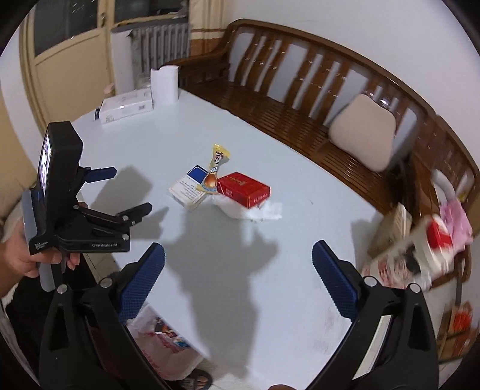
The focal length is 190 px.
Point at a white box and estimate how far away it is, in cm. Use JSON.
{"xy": [135, 102], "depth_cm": 46.1}
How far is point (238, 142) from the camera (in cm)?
46.3
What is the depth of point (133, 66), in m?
0.888
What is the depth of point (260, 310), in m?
0.235
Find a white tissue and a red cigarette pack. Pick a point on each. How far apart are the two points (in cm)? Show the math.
White tissue: at (164, 80), depth ≈ 46.8 cm
Red cigarette pack: at (247, 191), depth ≈ 30.4 cm
Offset across the image ≈ 43.3 cm
Depth offset = 46.8 - 30.4 = 16.4 cm
Distance = √(offset across the image² + depth offset²) = √(43.3² + 16.4²) = 46.3 cm
